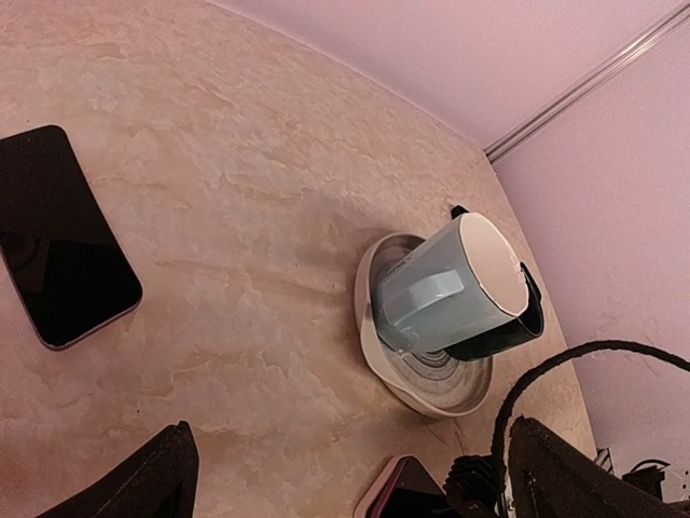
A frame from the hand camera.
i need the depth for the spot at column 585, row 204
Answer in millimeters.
705

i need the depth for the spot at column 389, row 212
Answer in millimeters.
432

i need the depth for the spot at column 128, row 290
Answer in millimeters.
197

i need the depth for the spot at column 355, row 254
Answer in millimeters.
356

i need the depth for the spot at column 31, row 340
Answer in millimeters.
152

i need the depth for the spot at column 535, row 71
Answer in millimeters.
668

